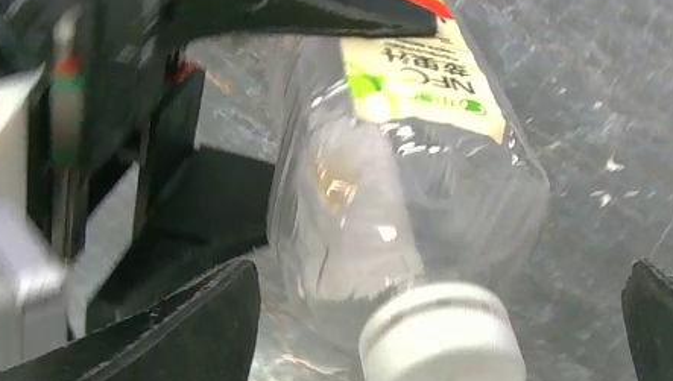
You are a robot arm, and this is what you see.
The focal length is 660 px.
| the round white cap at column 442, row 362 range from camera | 5.9 inches. |
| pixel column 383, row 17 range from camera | 8.7 inches. |
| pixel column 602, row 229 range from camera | 15.5 inches. |
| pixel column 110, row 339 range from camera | 4.1 inches. |
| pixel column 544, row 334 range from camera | 14.9 inches. |
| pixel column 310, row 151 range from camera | 7.7 inches. |
